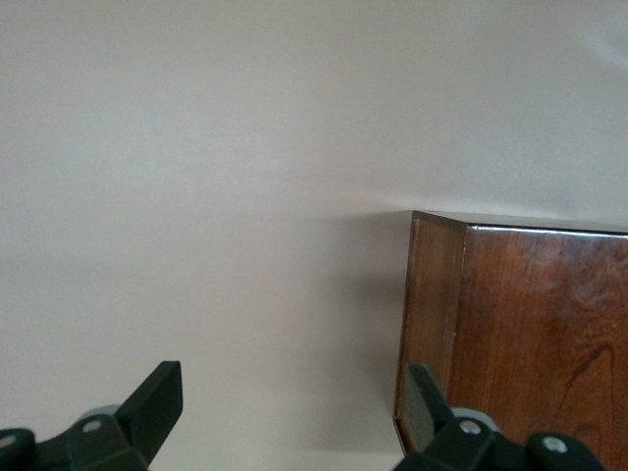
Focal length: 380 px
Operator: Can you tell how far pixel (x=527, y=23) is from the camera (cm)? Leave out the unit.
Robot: 54.6
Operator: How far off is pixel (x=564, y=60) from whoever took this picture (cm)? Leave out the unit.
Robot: 55.3
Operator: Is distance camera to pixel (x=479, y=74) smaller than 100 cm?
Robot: Yes.
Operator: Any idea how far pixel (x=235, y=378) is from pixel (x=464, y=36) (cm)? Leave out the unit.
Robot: 63.1
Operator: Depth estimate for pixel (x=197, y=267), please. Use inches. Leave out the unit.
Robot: 23.4
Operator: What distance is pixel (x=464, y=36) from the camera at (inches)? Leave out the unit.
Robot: 21.6
